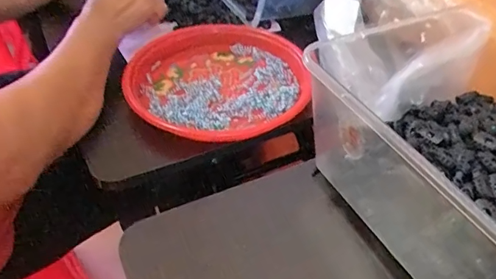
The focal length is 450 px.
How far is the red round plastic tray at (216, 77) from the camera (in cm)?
60.2
